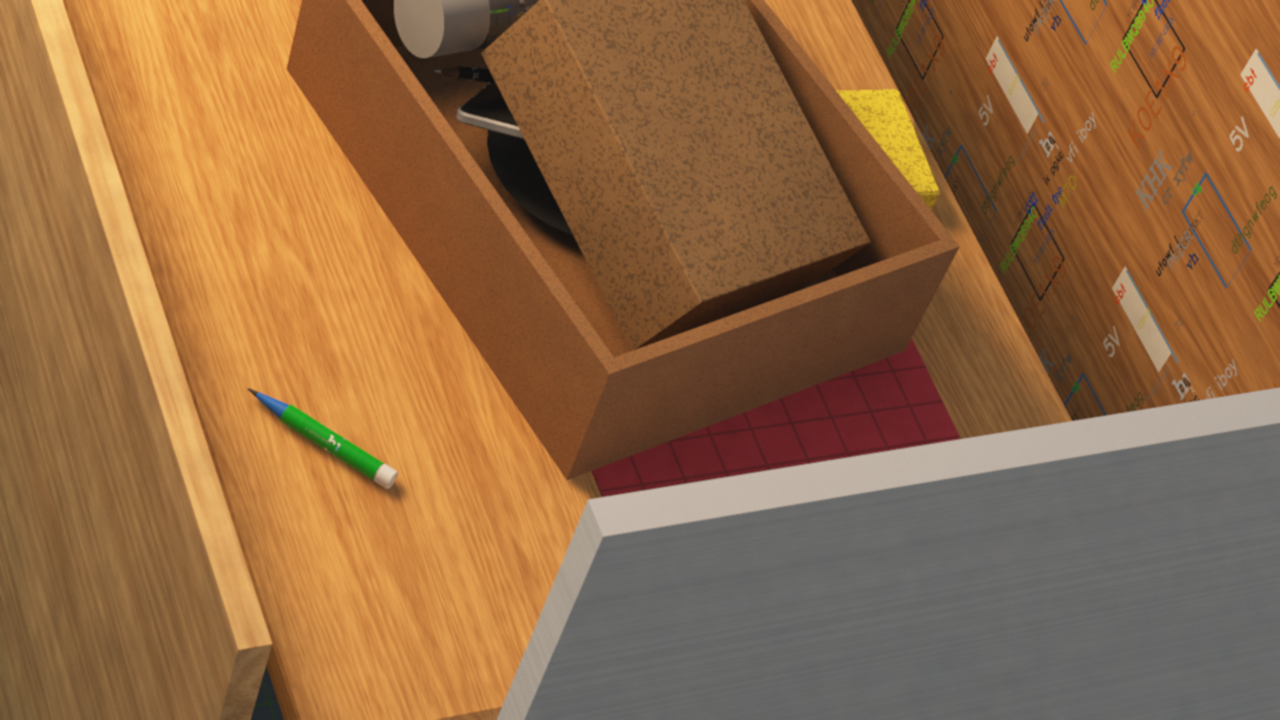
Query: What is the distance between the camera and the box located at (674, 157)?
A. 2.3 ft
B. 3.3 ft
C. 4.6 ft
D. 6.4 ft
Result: D
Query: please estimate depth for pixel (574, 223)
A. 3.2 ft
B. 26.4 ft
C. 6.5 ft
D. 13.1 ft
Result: C
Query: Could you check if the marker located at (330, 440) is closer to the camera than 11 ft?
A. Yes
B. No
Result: A
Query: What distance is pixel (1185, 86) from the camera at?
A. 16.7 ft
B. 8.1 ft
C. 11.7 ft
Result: B
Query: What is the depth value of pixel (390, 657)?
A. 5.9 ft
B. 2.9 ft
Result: A
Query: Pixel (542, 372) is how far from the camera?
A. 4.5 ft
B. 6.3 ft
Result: B
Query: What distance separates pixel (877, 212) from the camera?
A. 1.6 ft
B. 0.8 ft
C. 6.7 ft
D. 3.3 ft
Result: C
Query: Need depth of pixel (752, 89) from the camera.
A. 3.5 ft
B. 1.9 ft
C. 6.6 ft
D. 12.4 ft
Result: C
